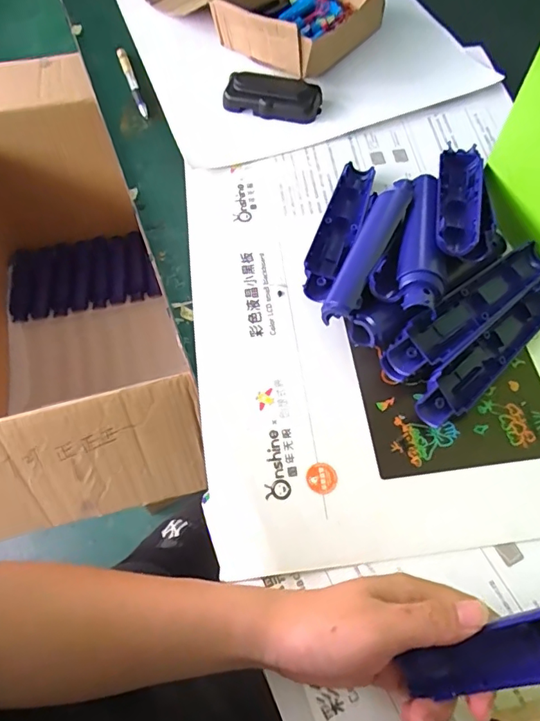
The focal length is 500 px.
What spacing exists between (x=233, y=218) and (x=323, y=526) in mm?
301

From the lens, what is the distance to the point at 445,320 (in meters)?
0.413

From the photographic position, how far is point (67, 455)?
577mm

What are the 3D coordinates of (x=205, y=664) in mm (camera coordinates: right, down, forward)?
(-37, 173, 289)

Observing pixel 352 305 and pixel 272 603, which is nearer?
pixel 272 603

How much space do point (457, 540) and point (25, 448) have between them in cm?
45.5

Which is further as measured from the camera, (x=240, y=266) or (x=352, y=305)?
(x=240, y=266)

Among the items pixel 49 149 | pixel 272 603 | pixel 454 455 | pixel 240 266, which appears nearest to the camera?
pixel 272 603

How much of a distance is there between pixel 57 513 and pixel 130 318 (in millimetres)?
460

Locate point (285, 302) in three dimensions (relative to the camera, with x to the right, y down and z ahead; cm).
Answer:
(1.4, -5.1, 44.7)

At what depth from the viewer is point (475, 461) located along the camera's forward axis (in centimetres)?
37.3

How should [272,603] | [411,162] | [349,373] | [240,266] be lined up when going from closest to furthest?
[272,603] < [349,373] < [240,266] < [411,162]

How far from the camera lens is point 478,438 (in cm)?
38.3

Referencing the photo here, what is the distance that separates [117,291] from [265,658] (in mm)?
817

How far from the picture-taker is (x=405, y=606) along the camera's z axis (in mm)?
262

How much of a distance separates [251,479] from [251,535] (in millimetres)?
38

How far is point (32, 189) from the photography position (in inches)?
39.01

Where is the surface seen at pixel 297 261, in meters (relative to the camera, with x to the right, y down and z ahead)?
(0.026, -0.092, 0.471)

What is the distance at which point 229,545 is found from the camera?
350mm

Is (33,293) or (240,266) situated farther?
(33,293)

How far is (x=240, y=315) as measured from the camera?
43.2 cm

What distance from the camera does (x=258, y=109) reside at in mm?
563

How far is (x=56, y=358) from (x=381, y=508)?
2.716ft
